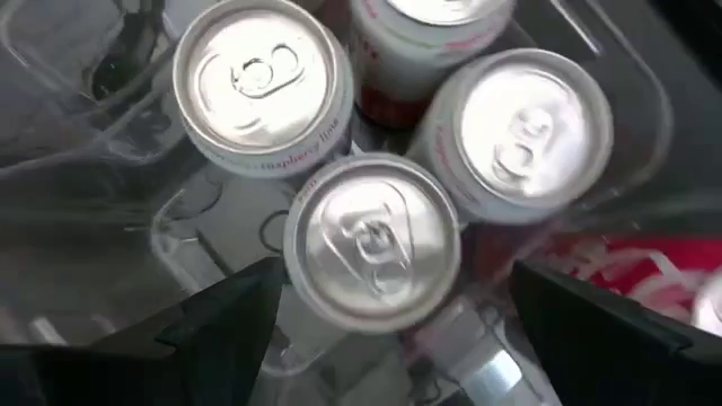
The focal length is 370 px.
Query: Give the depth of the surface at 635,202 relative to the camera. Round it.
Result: About 0.26 metres.
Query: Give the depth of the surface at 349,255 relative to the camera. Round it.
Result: About 0.12 metres.
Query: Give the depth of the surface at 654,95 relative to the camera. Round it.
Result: About 0.26 metres.
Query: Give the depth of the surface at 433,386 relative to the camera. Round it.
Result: About 0.24 metres.
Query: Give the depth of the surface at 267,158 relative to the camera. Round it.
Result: About 0.12 metres.
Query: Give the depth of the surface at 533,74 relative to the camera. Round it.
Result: About 0.12 metres.
